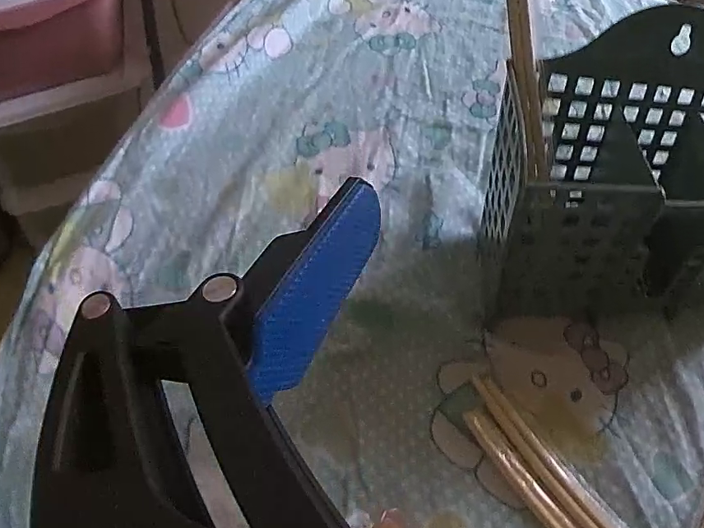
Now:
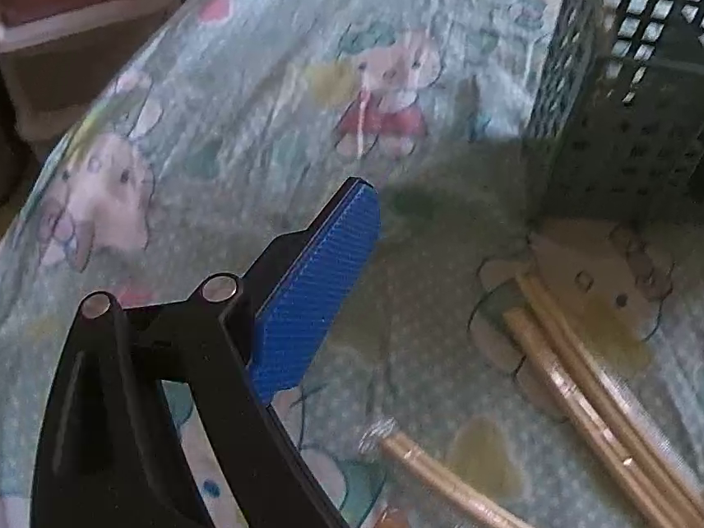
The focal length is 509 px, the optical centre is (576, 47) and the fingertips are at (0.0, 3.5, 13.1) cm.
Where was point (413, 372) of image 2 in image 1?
[382, 471]
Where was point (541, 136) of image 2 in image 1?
[490, 241]
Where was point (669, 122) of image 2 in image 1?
[611, 232]
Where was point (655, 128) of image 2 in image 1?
[598, 239]
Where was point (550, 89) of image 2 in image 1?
[495, 198]
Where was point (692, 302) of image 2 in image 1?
[648, 391]
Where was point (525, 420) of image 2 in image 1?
[487, 511]
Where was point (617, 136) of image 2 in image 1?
[559, 248]
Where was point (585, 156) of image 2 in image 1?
[533, 263]
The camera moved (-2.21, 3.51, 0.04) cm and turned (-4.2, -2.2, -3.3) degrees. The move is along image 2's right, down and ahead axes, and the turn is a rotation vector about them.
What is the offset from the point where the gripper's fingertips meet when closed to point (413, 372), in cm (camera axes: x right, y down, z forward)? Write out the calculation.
In image 1: (382, 471)
Lens distortion: too large to triangulate
Depth by eye ≈ 16.0 cm
Right of the camera ≈ -6.3 cm
Down from the camera ≈ 12.6 cm
Offset = (right, down, depth) - fingertips = (-6.3, 12.6, 16.0) - (0.0, 3.5, 13.1) = (-6.3, 9.1, 2.9) cm
Between the fingers? no
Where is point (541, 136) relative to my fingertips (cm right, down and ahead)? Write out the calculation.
In image 1: (490, 241)
Lens distortion: too large to triangulate
Depth by eye ≈ 25.4 cm
Right of the camera = (x - centre x) · depth / focal length = (541 - 576) · 25.4 / 509 = -1.7 cm
Down from the camera = (y - centre y) · depth / focal length = (136 - 47) · 25.4 / 509 = 4.4 cm
Offset = (right, down, depth) - fingertips = (-1.7, 4.4, 25.4) - (0.0, 3.5, 13.1) = (-1.7, 0.9, 12.3) cm
Between the fingers? no
